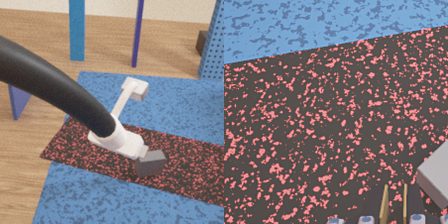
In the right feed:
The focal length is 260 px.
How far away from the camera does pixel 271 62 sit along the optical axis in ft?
1.013

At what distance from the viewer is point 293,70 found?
0.297 metres

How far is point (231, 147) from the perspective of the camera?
10.77 inches

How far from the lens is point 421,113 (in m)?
0.236

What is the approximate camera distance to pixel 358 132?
246 mm

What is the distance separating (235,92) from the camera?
301 mm
